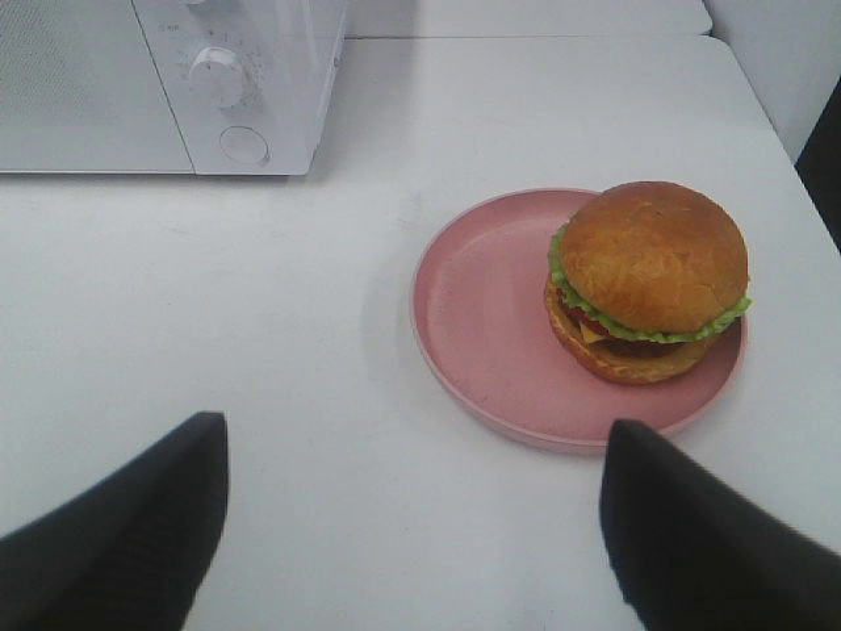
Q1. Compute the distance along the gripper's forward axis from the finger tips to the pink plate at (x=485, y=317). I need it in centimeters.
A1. 30 cm

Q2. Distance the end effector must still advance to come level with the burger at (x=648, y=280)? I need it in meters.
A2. 0.22 m

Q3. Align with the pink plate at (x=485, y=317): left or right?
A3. right

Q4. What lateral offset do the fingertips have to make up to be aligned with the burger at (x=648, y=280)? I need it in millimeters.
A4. right by 122 mm

